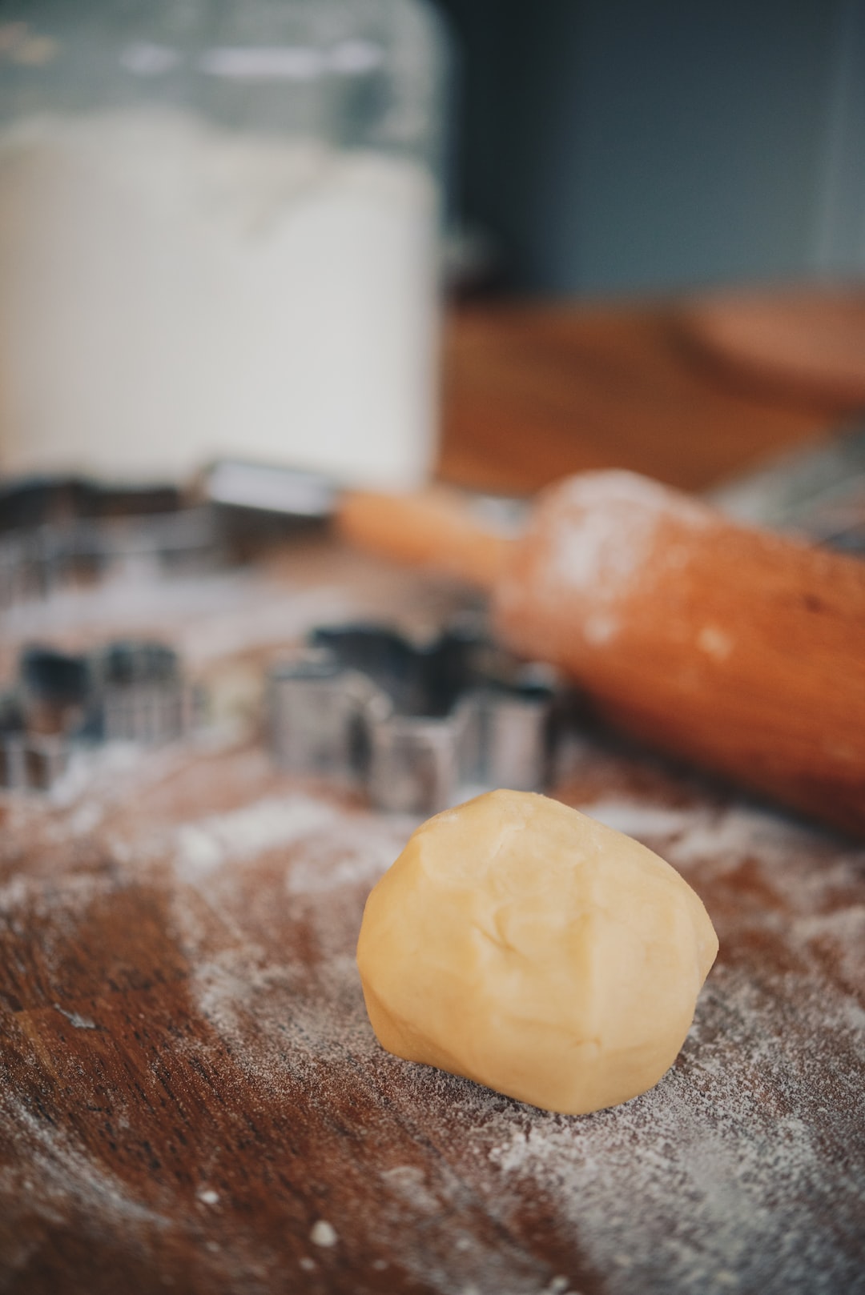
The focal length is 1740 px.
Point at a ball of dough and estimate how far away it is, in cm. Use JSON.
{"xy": [534, 955], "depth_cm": 30.3}
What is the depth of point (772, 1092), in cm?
31.5
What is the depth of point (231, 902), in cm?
36.2
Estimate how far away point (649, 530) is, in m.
0.414
